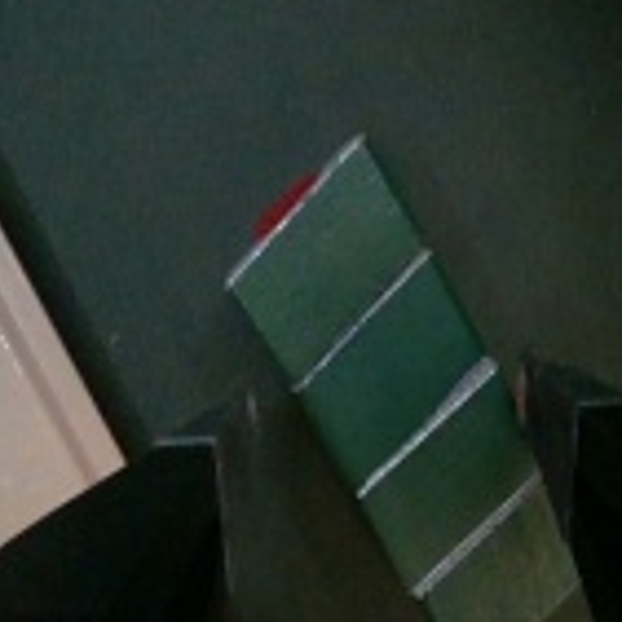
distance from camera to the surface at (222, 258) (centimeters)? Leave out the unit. 18
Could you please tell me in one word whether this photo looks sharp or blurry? Blurry
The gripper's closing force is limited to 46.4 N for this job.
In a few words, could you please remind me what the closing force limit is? It's 46.4 N.
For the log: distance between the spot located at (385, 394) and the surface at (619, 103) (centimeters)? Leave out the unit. 9
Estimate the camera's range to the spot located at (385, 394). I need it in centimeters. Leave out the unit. 16
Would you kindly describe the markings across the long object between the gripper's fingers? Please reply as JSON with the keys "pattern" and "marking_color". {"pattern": "stripes", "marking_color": "white"}
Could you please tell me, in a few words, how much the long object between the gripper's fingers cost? Can't tell from the photo.
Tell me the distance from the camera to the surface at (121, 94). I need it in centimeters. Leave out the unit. 18
